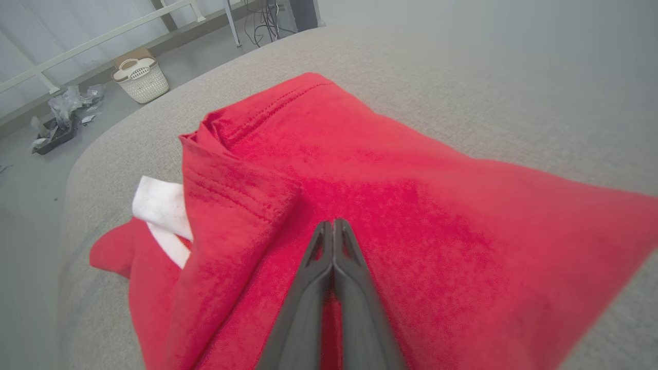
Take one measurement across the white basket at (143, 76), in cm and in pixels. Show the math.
Real span ≈ 17.8 cm
Edge pixels: (127, 93), (156, 64)
Span in the image = √((156 − 127)² + (93 − 64)²) = 41 px
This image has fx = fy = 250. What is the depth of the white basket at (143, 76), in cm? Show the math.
Depth = focal length × real span / span in the image = 250 × 17.8 / 41 = 108.5 cm
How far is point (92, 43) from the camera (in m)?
1.32
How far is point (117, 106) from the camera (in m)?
1.18
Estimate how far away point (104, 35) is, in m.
1.33
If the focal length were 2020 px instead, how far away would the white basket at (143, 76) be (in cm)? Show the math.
Depth = focal length × real span / span in the image = 2020 × 17.8 / 41 = 877.0 cm
